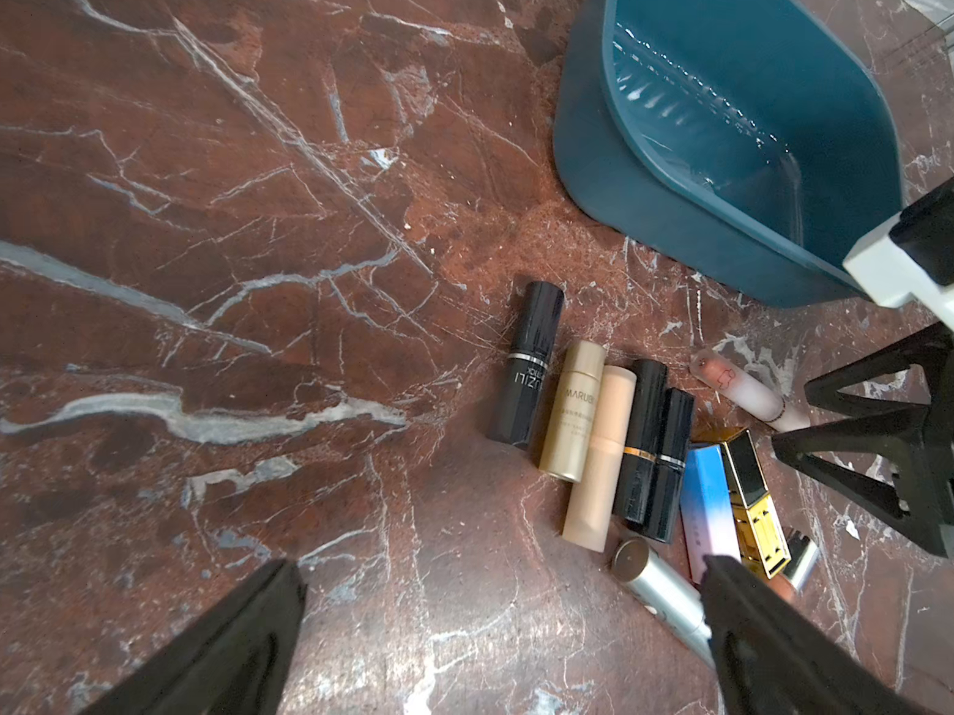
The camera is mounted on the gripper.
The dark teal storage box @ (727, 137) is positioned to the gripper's right.
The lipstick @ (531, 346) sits 11.0 cm from the gripper's fingertips.
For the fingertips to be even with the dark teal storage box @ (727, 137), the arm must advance 28.0 cm.
